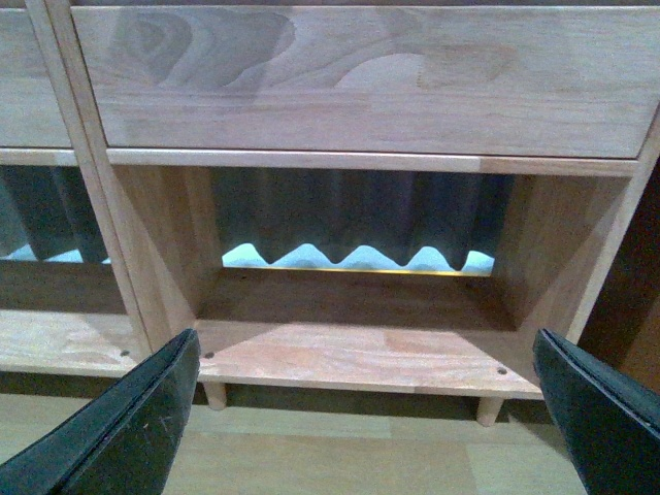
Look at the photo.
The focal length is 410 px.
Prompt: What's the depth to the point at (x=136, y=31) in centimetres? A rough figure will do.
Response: About 36 centimetres

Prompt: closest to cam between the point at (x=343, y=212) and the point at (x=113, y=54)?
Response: The point at (x=113, y=54)

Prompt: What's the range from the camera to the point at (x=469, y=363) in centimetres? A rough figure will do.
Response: About 64 centimetres

